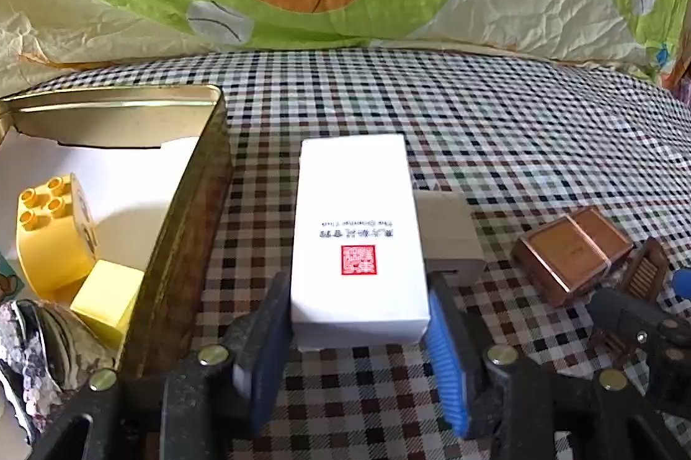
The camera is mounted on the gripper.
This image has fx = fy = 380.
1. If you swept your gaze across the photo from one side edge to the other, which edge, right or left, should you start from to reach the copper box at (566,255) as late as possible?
left
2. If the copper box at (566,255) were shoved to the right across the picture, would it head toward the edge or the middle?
the edge
